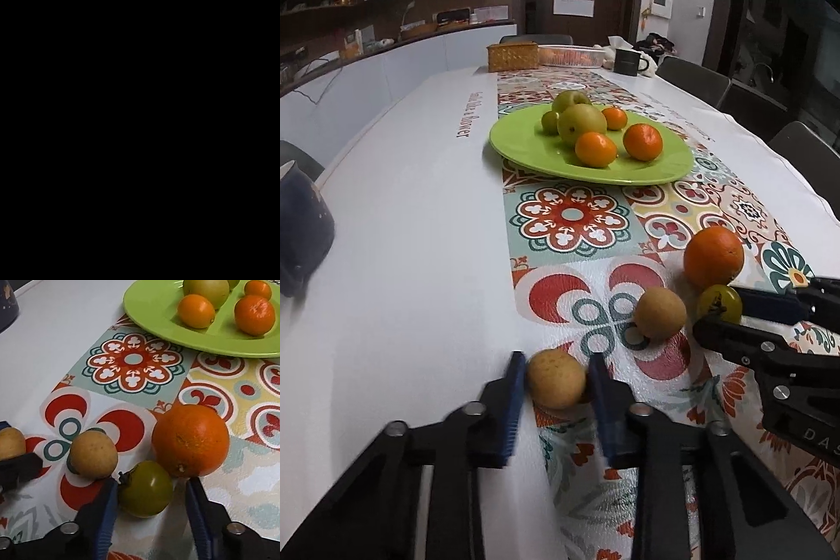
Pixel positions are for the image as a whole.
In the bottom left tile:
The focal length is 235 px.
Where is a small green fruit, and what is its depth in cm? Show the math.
Position in the image: (145, 488)
Endpoints: (118, 489), (173, 489)
Size in pixels = 173 − 118 = 55 px
Real size ≈ 2.7 cm
Distance = focal length × real size / size in pixels = 235 × 2.7 / 55 = 11.5 cm
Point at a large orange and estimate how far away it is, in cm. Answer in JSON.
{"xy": [190, 439], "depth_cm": 10.8}
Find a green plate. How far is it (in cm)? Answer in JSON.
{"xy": [156, 311], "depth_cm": 22.7}
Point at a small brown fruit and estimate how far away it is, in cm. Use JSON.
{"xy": [8, 443], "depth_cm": 13.2}
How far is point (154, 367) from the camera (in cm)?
19.2
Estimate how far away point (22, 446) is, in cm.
14.0
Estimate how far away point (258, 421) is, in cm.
15.4
